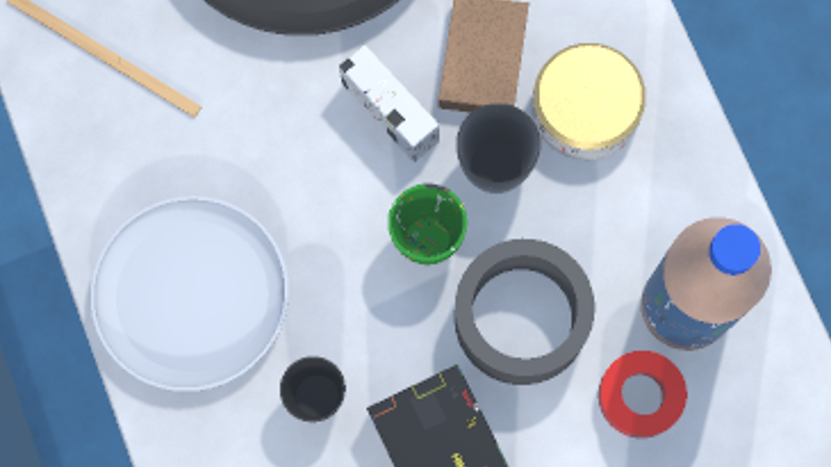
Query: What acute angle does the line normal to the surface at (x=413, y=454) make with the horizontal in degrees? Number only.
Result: 90
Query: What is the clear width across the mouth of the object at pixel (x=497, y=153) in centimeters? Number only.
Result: 5.8
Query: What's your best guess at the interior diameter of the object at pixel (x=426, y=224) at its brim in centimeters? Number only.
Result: 5.2
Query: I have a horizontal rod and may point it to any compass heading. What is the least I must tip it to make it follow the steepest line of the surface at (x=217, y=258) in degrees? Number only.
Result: 0
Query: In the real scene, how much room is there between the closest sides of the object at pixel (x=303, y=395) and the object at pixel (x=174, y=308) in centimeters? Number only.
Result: 2.8
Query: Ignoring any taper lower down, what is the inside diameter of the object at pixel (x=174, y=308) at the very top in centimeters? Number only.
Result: 14.5
